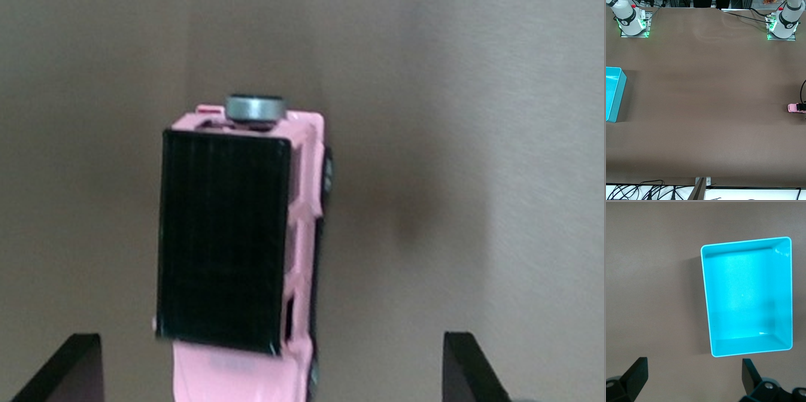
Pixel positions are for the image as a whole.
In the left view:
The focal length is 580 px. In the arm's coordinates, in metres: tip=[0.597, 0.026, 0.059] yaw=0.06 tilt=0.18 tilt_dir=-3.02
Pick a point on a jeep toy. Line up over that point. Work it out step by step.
Jeep toy: pixel (239, 261)
Spot straight below the gripper: (292, 308)
Offset right in the picture ≈ -0.014 m
Offset up in the picture ≈ 0.018 m
Picture right, in the arm's axes = (cos(yaw), sin(yaw)) = (cos(0.06), sin(0.06)) = (0.998, 0.060)
Picture up, in the arm's axes = (-sin(yaw), cos(yaw)) = (-0.060, 0.998)
Move = offset right × picture right + offset up × picture up = -0.014 × (0.998, 0.060) + 0.018 × (-0.060, 0.998) = (-0.015, 0.017) m
Target = tip + move = (0.597, 0.026) + (-0.015, 0.017) = (0.582, 0.043) m
Length of the move = √((-0.015)² + 0.017²) = 0.023 m
Lined up already (within 0.02 m)? 0.023 ≥ 0.02, so no
